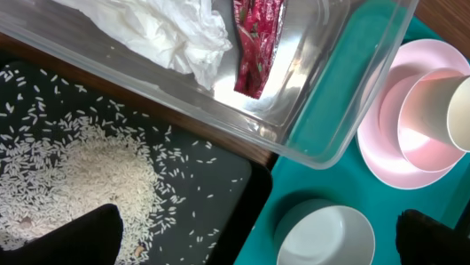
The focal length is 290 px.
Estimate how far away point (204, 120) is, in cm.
28.9
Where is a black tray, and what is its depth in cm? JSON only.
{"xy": [229, 212], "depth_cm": 32.4}
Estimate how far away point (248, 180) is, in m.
0.325
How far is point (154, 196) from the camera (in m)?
0.295
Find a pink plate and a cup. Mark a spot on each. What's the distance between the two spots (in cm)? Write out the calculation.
Pink plate: at (424, 55), depth ≈ 34.9 cm
Cup: at (453, 111), depth ≈ 29.2 cm
Gap in the image plane ≈ 7.0 cm
Depth gap = 34.9 - 29.2 = 5.7 cm
Distance = √(gap in the image plane² + depth gap²) = √(7.0² + 5.7²) = 9.0 cm
